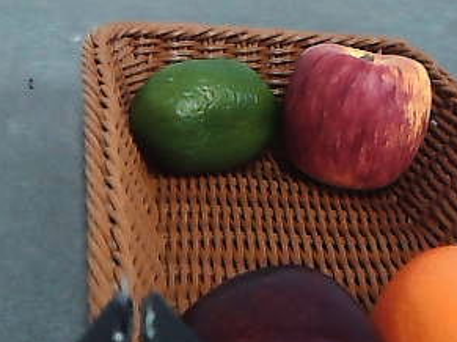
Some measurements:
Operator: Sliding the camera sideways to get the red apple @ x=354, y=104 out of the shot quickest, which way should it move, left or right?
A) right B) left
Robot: B
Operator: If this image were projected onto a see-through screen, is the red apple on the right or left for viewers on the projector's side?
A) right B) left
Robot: A
